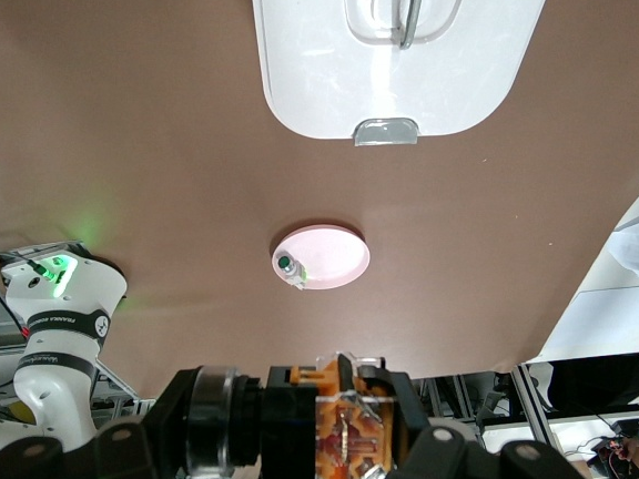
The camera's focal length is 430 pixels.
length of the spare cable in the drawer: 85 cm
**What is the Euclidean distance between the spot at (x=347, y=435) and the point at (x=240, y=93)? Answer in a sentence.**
The straight-line distance between the spot at (x=347, y=435) and the point at (x=240, y=93) is 51.0cm.

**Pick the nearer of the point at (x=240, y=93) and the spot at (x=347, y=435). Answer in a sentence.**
Between the spot at (x=347, y=435) and the point at (x=240, y=93), the nearer to the camera turns out to be the spot at (x=347, y=435).

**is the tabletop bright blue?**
no, the tabletop is brown.

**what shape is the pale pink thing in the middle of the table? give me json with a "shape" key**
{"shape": "round"}

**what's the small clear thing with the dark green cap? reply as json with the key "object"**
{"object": "bottle"}

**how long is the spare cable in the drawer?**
the spare cable is 85 cm long.

